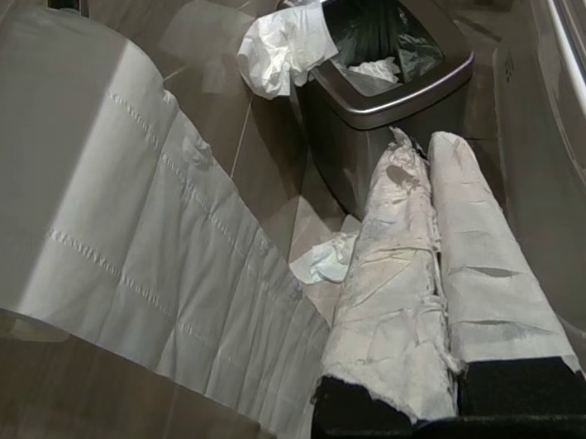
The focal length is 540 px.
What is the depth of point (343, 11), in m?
0.697
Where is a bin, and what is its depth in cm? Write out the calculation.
Pixel: (385, 18)
Opposite edges: (300, 120), (459, 32)
Size in pixels = √((459 - 300)² + (120 - 32)²) = 182 px
Physical size ≈ 22.1 cm
Depth = focal length · physical size / size in pixels = 540 · 22.1 / 182 = 65.6 cm
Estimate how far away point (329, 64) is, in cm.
61.0
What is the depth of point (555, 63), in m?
0.447
